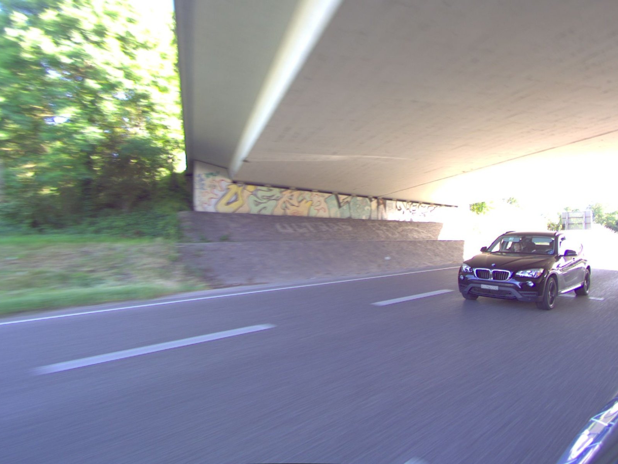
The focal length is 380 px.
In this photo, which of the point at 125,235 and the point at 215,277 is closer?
the point at 215,277

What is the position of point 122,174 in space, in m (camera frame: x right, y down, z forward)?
(-9.06, -2.70, 18.24)

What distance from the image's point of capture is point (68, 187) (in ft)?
57.5

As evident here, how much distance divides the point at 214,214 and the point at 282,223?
14.4 feet

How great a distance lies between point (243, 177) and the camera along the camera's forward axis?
77.6ft

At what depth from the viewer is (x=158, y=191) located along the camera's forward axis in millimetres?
21733

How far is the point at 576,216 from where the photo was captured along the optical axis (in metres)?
39.4

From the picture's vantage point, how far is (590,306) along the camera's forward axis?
7785 millimetres

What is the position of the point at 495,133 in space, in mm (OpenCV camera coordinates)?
(7418, -3761, 15516)

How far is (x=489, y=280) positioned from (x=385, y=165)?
45.6ft

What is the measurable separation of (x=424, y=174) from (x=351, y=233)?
6037 millimetres

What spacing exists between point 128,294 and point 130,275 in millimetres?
3364

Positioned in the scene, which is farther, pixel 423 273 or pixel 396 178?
pixel 396 178

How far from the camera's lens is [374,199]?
33.1 m

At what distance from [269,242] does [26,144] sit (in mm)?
11630

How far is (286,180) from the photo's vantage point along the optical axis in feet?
82.3

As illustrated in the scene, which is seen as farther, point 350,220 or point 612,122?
point 350,220

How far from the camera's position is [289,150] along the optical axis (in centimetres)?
1717

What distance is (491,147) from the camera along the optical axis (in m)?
17.9

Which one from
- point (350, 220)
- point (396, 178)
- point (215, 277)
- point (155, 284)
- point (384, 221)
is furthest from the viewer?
point (384, 221)

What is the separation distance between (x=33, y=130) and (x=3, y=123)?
131 centimetres

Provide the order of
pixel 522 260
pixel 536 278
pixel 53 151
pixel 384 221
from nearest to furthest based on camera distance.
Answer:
1. pixel 522 260
2. pixel 536 278
3. pixel 53 151
4. pixel 384 221

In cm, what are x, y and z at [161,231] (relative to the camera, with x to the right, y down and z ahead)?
(-688, -5, 1763)
